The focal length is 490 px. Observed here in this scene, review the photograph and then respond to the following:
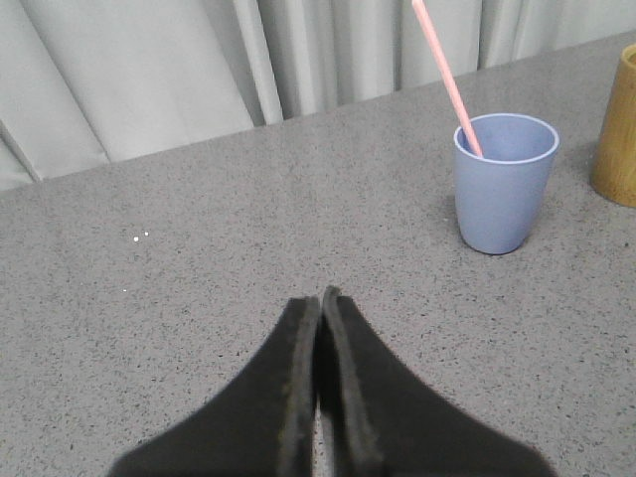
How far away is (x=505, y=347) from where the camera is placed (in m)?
0.360

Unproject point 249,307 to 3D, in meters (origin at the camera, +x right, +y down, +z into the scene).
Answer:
(-0.060, 0.079, 0.421)

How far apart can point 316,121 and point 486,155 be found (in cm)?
30.0

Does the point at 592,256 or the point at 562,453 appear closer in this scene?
the point at 562,453

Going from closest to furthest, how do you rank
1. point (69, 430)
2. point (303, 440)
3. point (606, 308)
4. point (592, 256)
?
point (303, 440)
point (69, 430)
point (606, 308)
point (592, 256)

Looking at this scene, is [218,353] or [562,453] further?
[218,353]

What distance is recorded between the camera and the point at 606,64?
2.326ft

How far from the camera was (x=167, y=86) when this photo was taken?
0.618 meters

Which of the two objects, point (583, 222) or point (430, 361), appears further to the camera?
point (583, 222)

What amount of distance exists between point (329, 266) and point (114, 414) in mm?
207

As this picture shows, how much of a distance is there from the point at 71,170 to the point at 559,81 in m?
0.672

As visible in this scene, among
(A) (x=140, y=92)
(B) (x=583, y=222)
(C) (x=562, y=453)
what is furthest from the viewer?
(A) (x=140, y=92)

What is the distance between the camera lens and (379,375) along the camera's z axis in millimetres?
81

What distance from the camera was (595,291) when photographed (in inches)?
15.34

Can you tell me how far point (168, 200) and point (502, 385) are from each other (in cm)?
40.2

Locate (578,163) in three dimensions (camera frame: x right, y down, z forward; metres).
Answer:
(0.279, -0.057, 0.527)

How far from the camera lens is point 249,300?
42.7cm

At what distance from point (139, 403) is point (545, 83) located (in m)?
0.638

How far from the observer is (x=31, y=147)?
0.604 m

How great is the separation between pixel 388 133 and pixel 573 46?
0.375m

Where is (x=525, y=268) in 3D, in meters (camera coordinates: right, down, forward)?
(0.176, 0.045, 0.417)

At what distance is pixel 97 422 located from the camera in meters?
0.352

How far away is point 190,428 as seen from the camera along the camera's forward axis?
0.214 feet
